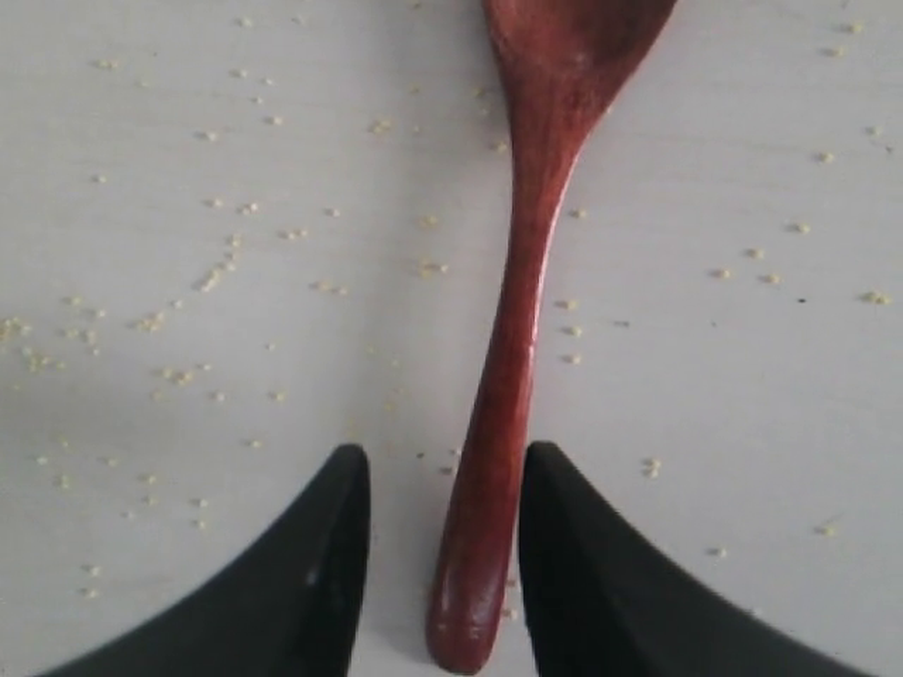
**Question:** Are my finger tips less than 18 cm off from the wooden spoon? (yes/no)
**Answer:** yes

